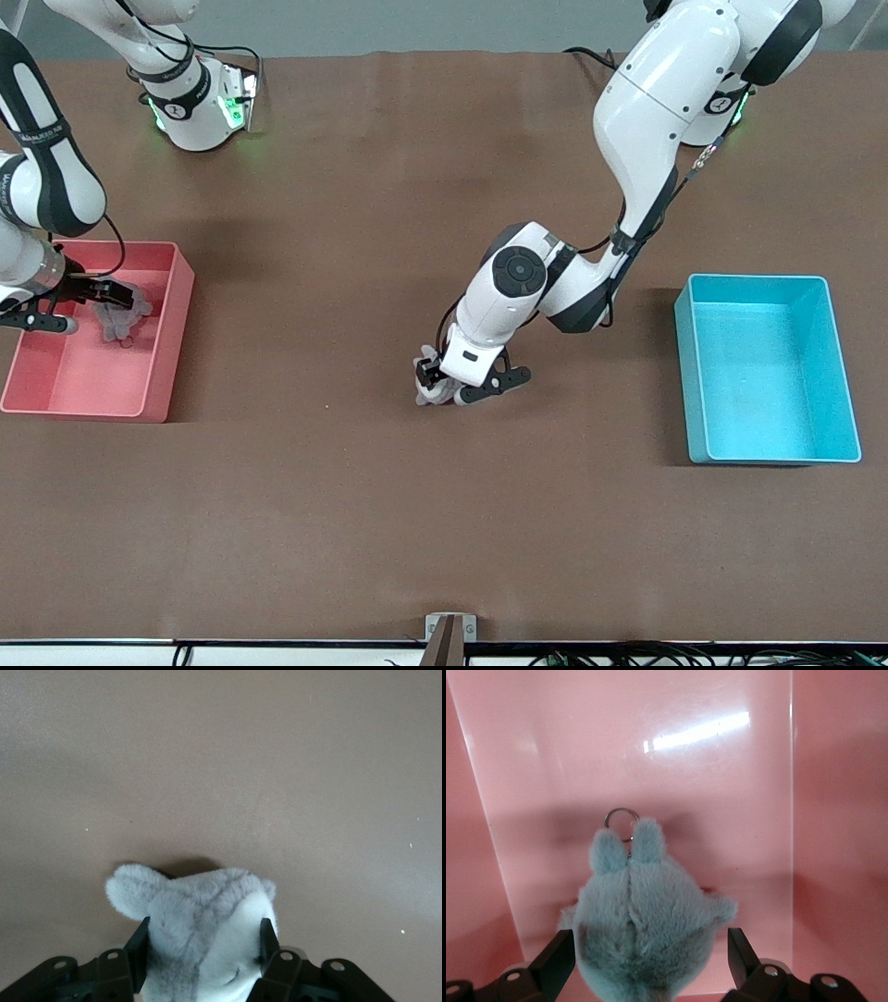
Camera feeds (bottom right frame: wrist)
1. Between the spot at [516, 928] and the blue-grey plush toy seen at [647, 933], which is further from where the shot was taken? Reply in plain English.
It's the spot at [516, 928].
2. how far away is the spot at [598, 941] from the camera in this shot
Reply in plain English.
13.7 cm.
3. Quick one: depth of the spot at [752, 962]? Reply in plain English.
Somewhere near 11.5 cm.
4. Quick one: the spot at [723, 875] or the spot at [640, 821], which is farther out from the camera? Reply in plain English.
It's the spot at [723, 875].
